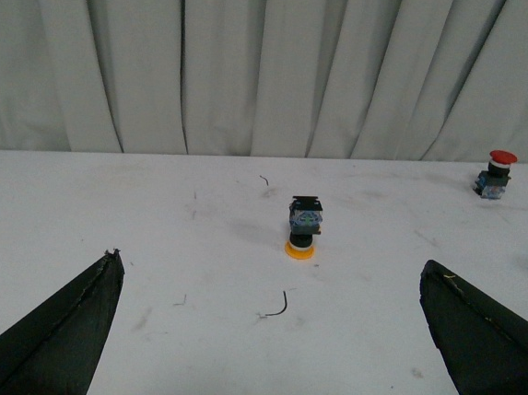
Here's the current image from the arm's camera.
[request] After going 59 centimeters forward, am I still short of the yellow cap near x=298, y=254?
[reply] nope
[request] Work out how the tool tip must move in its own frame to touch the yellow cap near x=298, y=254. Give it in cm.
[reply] 7.4 centimeters to the right, 24.9 centimeters down, 28.2 centimeters forward
